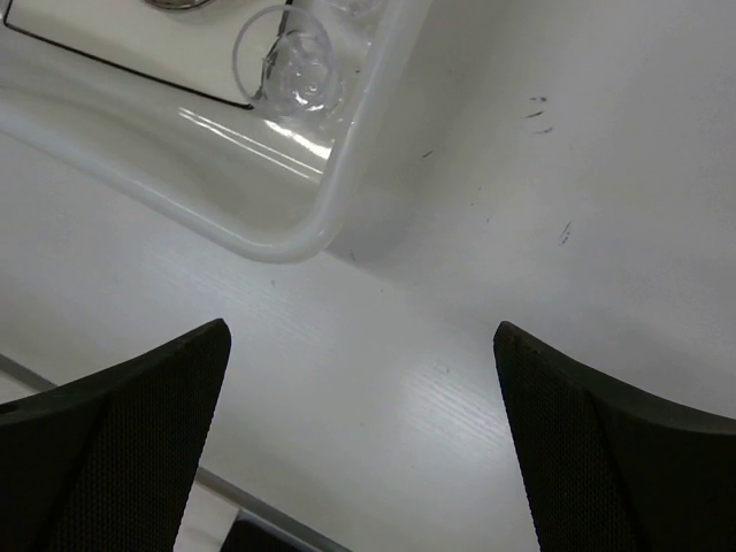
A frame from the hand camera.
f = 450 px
lens-to-point at <148, 250> distance:
38.6 cm
viewer distance to the point at <518, 229>:
33.4 cm
depth to the point at <521, 427>:
12.2 cm
depth reading for the point at <262, 183>:
35.9 cm
the point at <148, 250> / the point at <262, 183> distance:
12.1 cm
